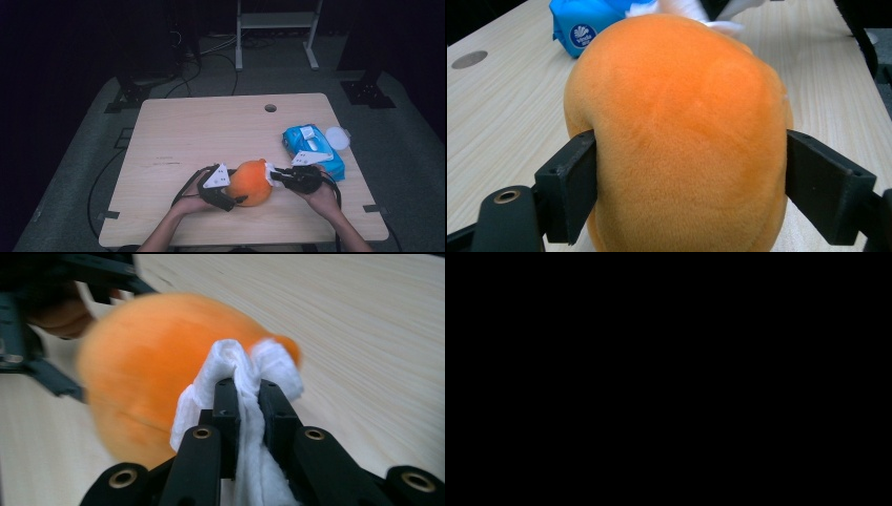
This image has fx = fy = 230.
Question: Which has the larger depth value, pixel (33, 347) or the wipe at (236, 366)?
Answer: Pixel (33, 347)

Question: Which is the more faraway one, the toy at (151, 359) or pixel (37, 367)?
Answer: Pixel (37, 367)

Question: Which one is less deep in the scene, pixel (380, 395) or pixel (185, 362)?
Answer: Pixel (185, 362)

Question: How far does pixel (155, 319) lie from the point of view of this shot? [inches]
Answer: 4.5 in

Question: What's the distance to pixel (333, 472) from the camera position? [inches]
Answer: 2.1 in

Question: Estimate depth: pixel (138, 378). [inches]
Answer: 4.2 in

